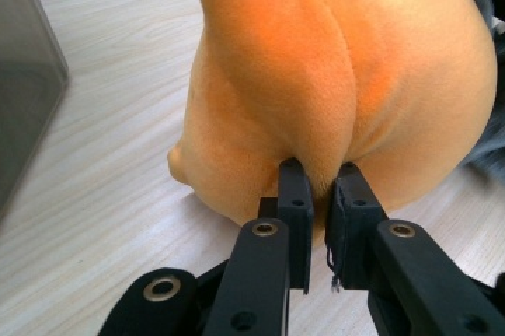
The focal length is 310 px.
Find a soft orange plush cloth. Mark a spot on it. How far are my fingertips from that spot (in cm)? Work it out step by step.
Where the fingertips would meet: at (316, 188), depth ≈ 11.4 cm
Soft orange plush cloth: at (338, 81), depth ≈ 9.5 cm
Forward = object depth − fingertip depth = 9.5 − 11.4 = -1.9 cm
Right of the fingertips ≈ 0.5 cm
Down from the fingertips ≈ -3.4 cm
Straight-line distance = √(forward² + right² + down²) = √((-1.9)² + 0.5² + (-3.4)²) = 3.9 cm
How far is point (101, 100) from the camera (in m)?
0.197
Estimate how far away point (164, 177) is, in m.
0.172
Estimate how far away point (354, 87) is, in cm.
9.8
